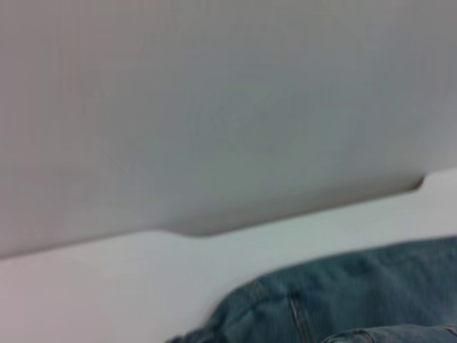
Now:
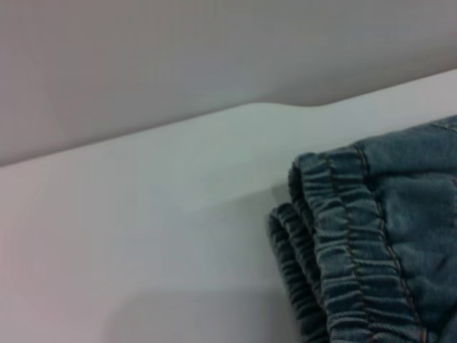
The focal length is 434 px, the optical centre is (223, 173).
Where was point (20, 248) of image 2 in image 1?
out of view
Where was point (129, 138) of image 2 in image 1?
[32, 263]
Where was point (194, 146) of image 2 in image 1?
[91, 275]
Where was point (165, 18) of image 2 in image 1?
[79, 171]
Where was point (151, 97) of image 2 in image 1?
[58, 229]
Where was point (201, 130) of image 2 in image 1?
[100, 259]
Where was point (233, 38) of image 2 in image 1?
[136, 188]
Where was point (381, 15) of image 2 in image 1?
[254, 178]
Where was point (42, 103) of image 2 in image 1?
out of view
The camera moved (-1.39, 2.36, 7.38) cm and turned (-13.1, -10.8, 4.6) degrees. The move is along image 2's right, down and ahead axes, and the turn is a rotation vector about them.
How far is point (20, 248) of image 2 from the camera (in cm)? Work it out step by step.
Match in image 1: out of view, so can't triangulate
Estimated depth: about 27.0 cm
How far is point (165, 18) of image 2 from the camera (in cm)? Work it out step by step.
Match in image 1: (79, 171)
Lens distortion: small
Corrected for the turn = (79, 171) rotated by (13.1, 10.8, -4.6) degrees = (160, 80)
Parallax in y = 80 - 18 = 62 px
Pixels from centre = 80 - 173 = -93 px
Depth = (focal length * move down - pixels from centre * move ahead) / parallax = (434 * 2.36 - (-93) * 7.38) / 62 = (1024.24 - (-686.34)) / 62 = 1710.58 / 62 = 27.6 cm
